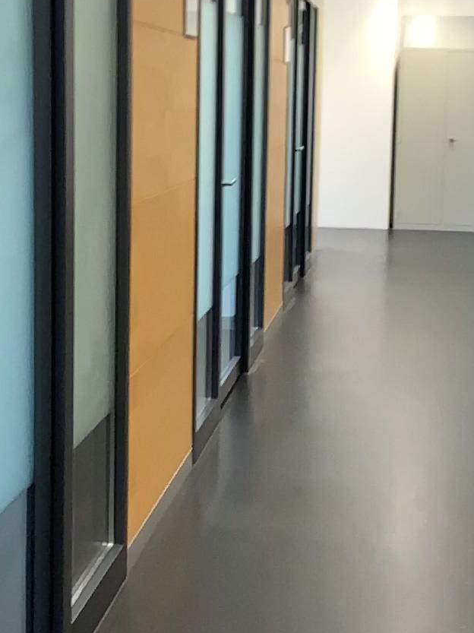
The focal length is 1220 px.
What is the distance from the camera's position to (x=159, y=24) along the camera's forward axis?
3554 millimetres

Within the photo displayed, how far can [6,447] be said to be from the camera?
2.64m

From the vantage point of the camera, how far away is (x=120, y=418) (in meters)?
3.57

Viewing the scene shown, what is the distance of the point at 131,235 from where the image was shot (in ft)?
11.6

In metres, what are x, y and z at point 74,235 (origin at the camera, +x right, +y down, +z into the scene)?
(-0.38, -0.19, 2.87)

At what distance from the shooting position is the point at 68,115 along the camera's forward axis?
2.73 meters

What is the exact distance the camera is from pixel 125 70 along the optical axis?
136 inches

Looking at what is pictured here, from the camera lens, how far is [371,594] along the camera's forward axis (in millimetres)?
3415

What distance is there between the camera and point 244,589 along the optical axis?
11.3ft

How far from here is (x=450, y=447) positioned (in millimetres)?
4789
